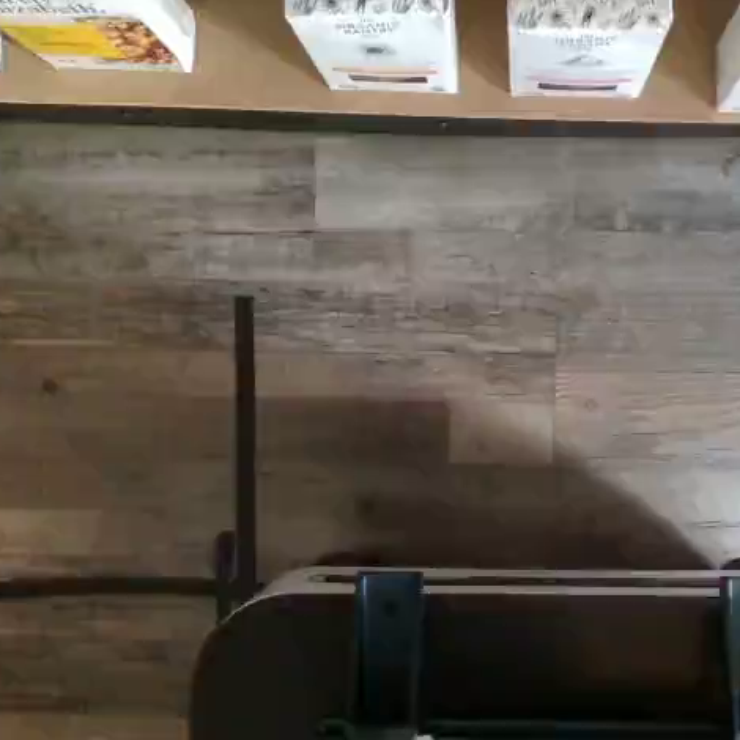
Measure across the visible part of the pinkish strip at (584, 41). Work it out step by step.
Physical size ~ 11.8 cm
Endpoints: (509, 41), (663, 41)
Apparent size = 663 - 509 = 154 px
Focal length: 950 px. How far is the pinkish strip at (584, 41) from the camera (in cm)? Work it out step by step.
Depth = focal length * physical size / apparent size = 950 * 11.8 / 154 = 72.8 cm
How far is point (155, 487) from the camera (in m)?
0.970
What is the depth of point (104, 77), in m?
0.899
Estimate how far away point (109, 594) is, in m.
0.971
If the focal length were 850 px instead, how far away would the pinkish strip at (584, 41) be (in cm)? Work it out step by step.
Depth = focal length * physical size / apparent size = 850 * 11.8 / 154 = 65.1 cm
